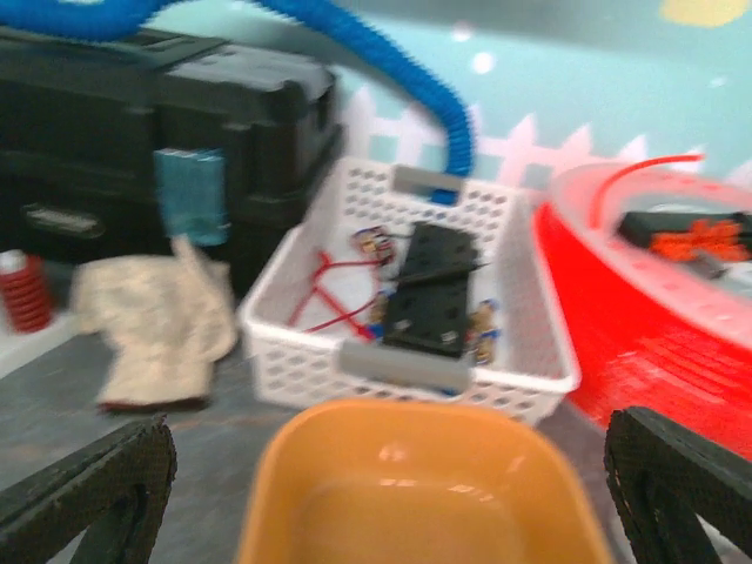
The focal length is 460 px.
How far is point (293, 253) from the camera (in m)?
0.351
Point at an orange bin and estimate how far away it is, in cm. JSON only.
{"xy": [367, 481], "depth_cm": 27.7}
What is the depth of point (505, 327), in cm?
40.7
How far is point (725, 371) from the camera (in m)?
0.270
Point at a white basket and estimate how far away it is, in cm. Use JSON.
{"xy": [299, 373], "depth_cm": 29.2}
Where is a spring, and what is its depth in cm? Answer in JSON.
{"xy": [25, 293], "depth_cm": 31.1}
